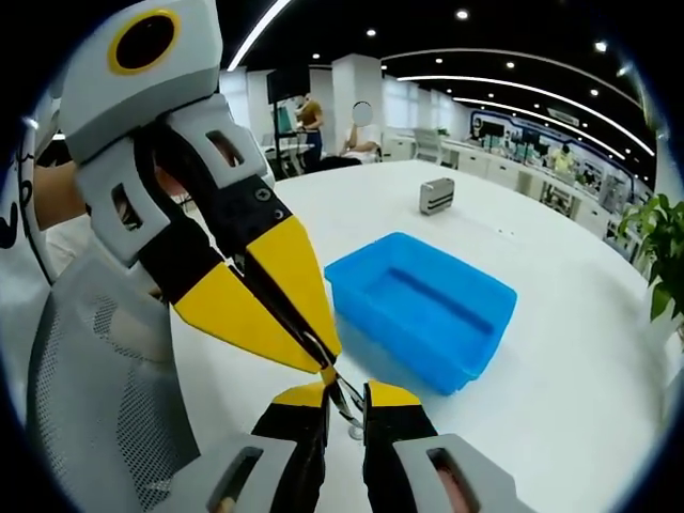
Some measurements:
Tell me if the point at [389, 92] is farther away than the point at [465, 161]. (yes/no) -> yes
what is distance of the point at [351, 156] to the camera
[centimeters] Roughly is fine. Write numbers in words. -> two hundred two centimetres
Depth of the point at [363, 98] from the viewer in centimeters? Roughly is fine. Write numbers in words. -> three hundred forty-two centimetres
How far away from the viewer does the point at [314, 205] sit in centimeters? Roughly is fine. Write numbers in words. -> fifty-two centimetres
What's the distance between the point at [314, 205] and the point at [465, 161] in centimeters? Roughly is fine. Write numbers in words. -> two hundred eighty centimetres
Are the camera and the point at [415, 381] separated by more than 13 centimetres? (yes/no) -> yes
